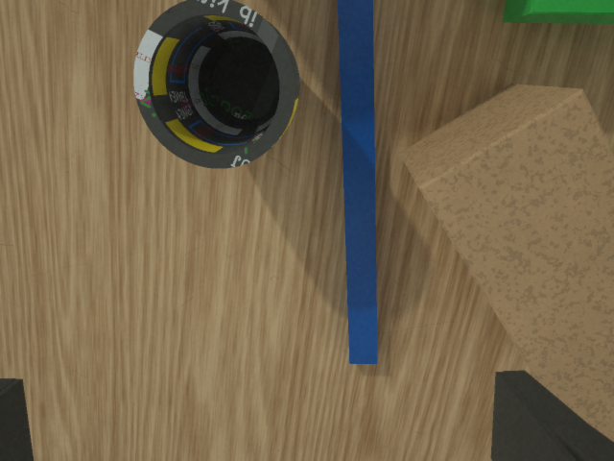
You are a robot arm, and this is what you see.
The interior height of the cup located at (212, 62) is 4 cm.
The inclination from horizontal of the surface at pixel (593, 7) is 1 degree.
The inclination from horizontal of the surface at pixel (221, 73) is 0 degrees.
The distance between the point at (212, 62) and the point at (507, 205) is 11 cm.
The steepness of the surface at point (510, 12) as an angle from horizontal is 90 degrees.
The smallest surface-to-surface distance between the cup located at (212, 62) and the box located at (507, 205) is 4 cm.
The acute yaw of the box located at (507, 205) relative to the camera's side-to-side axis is 56 degrees.
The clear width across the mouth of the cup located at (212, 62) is 4 cm.
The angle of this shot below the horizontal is 71 degrees.
